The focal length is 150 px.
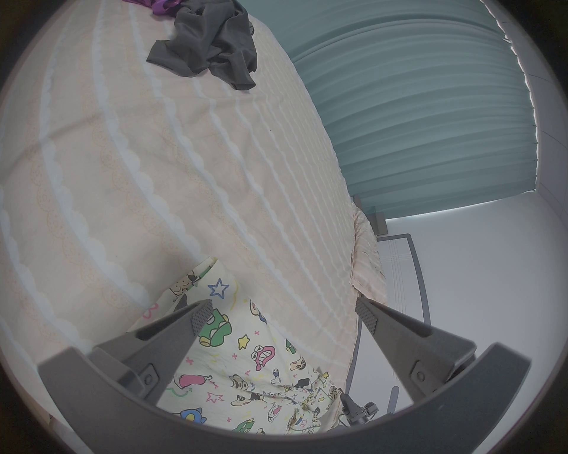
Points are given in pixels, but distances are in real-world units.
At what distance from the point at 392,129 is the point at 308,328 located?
146.1 centimetres

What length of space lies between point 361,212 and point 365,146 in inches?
22.85

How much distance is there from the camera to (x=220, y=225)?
0.197 m

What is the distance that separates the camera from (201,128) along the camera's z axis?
0.605 feet

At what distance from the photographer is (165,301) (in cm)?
12.2

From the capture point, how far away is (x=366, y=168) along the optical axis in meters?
1.250

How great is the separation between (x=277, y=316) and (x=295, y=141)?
0.487 metres

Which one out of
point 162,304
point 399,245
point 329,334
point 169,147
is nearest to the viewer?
point 162,304

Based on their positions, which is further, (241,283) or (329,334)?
(329,334)

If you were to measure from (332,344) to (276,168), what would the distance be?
1.947ft

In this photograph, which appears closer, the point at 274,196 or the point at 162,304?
the point at 162,304

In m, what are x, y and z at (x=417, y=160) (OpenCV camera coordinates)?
(1.167, -0.578, 1.000)

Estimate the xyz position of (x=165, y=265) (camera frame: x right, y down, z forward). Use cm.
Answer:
(-12.1, 4.0, 13.2)

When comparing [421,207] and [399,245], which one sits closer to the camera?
[399,245]

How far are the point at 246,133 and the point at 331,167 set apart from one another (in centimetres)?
65.5

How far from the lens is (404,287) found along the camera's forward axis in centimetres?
82.9

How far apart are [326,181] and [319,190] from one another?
0.136 m

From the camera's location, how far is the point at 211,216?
18.8 centimetres

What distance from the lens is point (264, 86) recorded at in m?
0.354

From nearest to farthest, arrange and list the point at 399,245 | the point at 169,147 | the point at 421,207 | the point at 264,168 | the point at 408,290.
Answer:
the point at 169,147
the point at 264,168
the point at 408,290
the point at 399,245
the point at 421,207

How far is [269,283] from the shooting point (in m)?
0.254

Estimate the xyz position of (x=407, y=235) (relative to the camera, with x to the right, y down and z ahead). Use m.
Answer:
(1.115, 0.072, 1.142)

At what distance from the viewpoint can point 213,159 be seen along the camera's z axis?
0.654 ft
